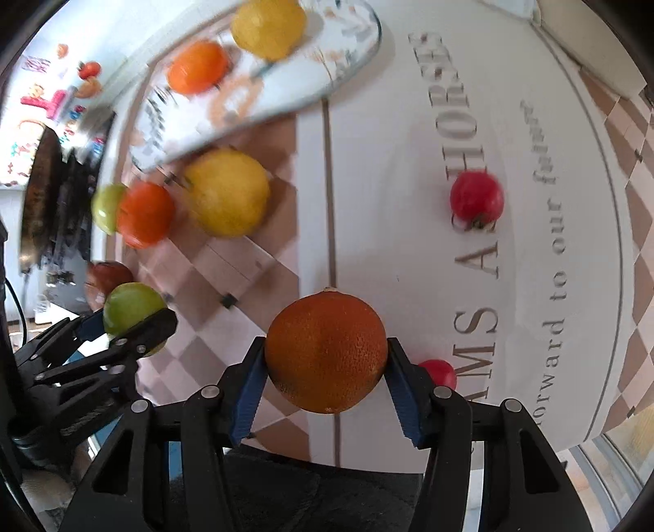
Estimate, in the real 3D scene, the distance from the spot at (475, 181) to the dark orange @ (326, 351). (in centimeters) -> 10.9 centimeters
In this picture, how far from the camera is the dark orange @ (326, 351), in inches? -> 3.8 inches
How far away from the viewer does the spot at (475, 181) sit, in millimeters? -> 106 millimeters
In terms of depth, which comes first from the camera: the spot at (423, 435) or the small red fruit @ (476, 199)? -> the spot at (423, 435)
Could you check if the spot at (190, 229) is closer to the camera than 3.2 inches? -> no
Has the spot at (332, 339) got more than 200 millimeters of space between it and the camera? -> no
